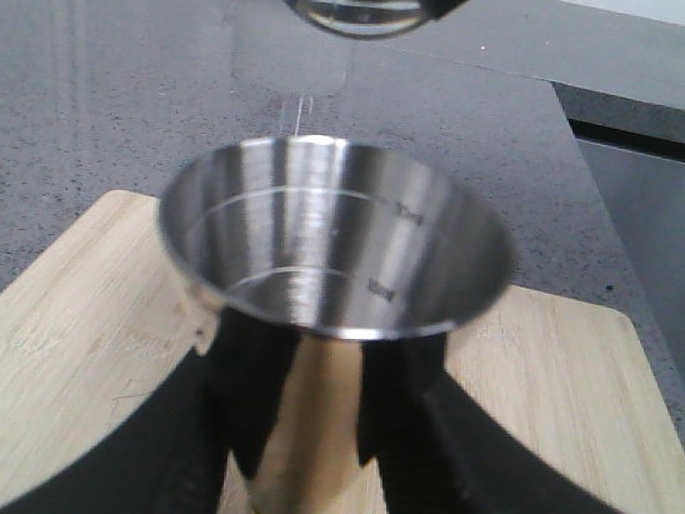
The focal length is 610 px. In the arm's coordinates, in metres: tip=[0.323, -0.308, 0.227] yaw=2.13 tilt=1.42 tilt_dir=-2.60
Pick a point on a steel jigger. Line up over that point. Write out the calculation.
Steel jigger: pixel (334, 239)
Going straight down, the gripper lands at: (307, 369)
Offset right in the image ~ 0.002 m
Offset up in the image ~ 0.008 m
Image right, in the arm's axes = (cos(yaw), sin(yaw)) = (cos(2.13), sin(2.13)) = (-0.531, 0.848)
Image up, in the arm's axes = (-sin(yaw), cos(yaw)) = (-0.848, -0.531)
Move = offset right * image right + offset up * image up = 0.002 * (-0.531, 0.848) + 0.008 * (-0.848, -0.531) = (-0.008, -0.003) m
New position = tip + move = (0.323, -0.308) + (-0.008, -0.003) = (0.315, -0.311) m
Distance to move = sqrt((-0.008)**2 + (-0.003)**2) = 0.009 m
Lined up before the move (within 0.02 m)? 0.009 < 0.02, so yes
